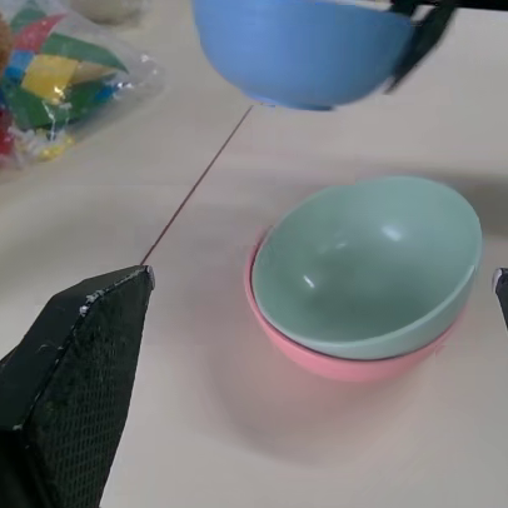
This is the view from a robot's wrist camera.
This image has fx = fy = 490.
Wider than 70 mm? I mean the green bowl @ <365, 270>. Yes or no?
Yes.
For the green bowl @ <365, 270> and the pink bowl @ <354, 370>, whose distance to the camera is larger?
The green bowl.
